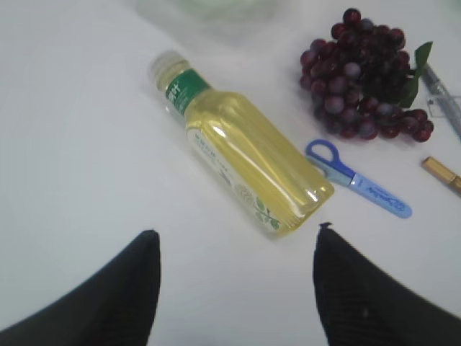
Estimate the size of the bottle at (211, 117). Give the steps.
Real size: about 20.2 cm
Endpoints: (155, 59), (307, 217)
Apparent size = sqrt((307 - 155)^2 + (217 - 59)^2) = 219 px
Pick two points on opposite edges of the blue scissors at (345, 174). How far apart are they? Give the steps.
Real size: about 11.2 cm
Endpoints: (309, 144), (396, 215)
Apparent size = sqrt((396 - 309)^2 + (215 - 144)^2) = 112 px
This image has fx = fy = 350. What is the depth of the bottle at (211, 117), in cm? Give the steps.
Depth = focal length * real size / apparent size = 350 * 20.2 / 219 = 32.3 cm
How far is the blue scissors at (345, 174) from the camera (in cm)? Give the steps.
Depth = focal length * real size / apparent size = 350 * 11.2 / 112 = 35.0 cm
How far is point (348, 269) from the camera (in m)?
0.091
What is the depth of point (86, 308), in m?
0.074
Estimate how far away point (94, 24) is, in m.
0.395
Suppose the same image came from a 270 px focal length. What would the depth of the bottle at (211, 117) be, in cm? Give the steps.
Depth = focal length * real size / apparent size = 270 * 20.2 / 219 = 24.9 cm
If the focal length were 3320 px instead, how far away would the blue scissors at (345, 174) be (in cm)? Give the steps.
Depth = focal length * real size / apparent size = 3320 * 11.2 / 112 = 332.0 cm
